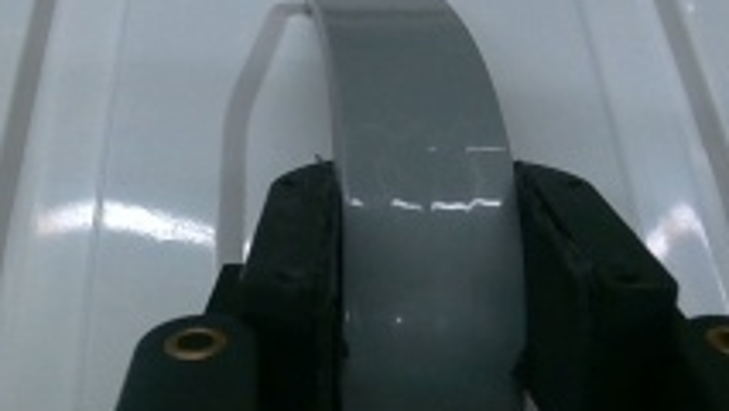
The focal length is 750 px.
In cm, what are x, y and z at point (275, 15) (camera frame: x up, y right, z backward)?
(4.3, -2.0, -16.6)

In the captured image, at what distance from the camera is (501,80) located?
158 mm

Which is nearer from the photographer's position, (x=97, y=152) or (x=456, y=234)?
(x=456, y=234)

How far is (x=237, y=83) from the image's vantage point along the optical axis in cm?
15.9

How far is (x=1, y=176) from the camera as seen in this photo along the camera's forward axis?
152 mm

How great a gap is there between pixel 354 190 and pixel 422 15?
0.148 feet

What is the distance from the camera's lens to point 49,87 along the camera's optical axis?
0.162 meters

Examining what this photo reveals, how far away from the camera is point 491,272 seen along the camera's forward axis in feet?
0.286

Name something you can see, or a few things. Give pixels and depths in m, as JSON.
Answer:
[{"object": "white lid", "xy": [49, 107], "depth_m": 0.160}]

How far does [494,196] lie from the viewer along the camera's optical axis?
90 millimetres

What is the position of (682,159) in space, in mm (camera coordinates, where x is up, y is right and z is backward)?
(9, 64, -149)

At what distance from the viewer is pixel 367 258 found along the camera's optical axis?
8.7cm

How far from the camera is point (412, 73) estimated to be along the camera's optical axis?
0.341 feet

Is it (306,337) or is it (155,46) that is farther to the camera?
(155,46)

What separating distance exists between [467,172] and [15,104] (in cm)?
11.1

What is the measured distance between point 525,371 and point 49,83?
124 mm
